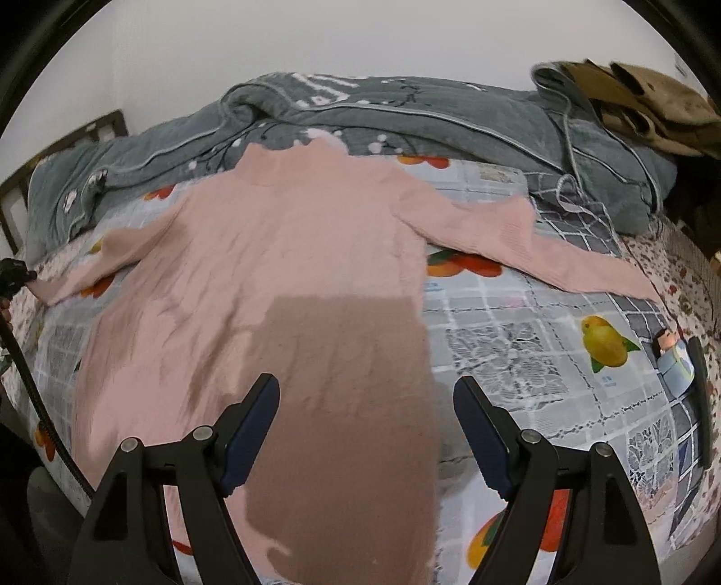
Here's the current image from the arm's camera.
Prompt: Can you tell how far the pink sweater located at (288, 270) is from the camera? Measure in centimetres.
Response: Approximately 24.5 centimetres.

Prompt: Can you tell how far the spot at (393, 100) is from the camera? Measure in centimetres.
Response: Approximately 38.9 centimetres.

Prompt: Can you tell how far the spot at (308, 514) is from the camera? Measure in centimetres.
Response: Approximately 10.8 centimetres.

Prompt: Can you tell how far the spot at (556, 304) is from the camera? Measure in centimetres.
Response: Approximately 21.2 centimetres.

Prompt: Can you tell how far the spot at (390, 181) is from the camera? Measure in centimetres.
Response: Approximately 37.0 centimetres.

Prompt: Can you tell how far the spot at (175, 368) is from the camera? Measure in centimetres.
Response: Approximately 16.0 centimetres.

